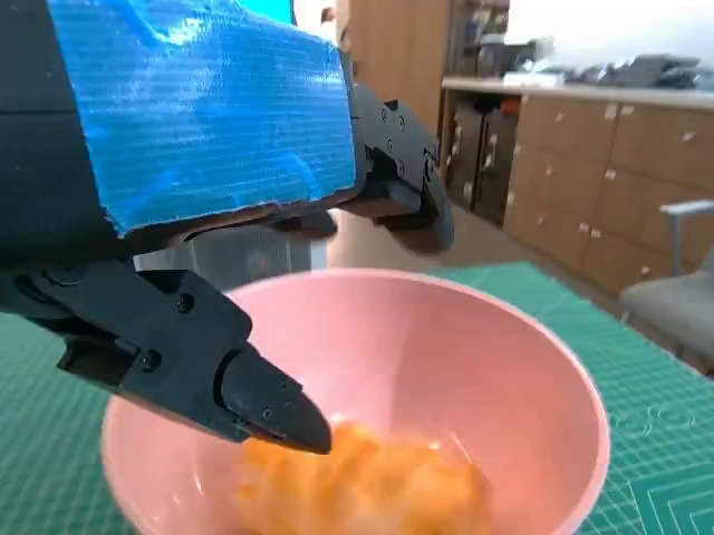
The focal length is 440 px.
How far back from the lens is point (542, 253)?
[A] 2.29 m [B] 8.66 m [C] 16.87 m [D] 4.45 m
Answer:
A
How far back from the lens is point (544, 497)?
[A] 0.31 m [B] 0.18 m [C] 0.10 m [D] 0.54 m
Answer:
B
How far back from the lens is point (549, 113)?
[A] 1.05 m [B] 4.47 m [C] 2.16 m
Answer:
C
